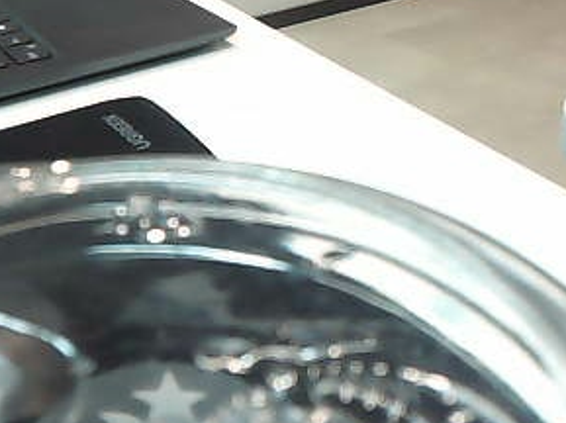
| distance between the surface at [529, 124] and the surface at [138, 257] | 77 inches |
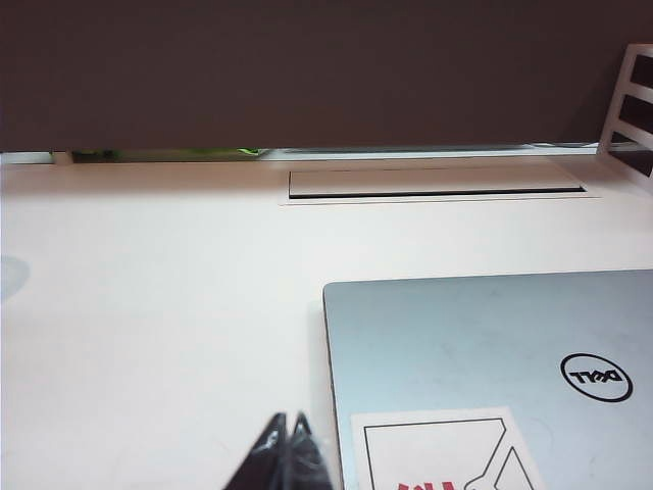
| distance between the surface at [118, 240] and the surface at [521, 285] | 15 inches |
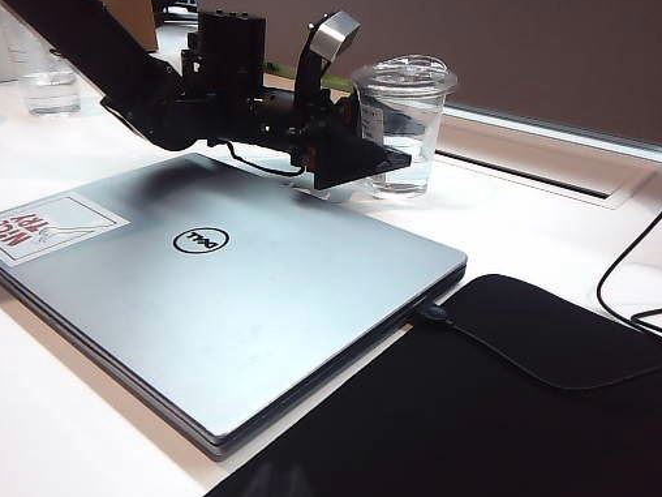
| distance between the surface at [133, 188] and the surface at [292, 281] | 8 inches |
